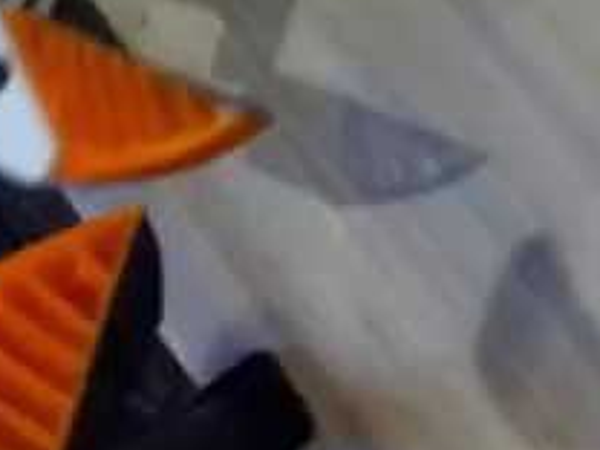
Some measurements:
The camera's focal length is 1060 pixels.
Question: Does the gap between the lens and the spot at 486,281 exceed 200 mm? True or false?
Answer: true

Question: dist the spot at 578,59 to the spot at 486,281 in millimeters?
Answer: roughly 96 mm

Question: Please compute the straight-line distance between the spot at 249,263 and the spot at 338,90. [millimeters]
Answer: roughly 87 mm

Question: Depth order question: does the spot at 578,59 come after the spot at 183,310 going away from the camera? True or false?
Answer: false

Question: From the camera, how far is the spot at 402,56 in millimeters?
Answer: roughly 437 mm

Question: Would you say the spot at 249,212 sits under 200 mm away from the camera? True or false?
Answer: false

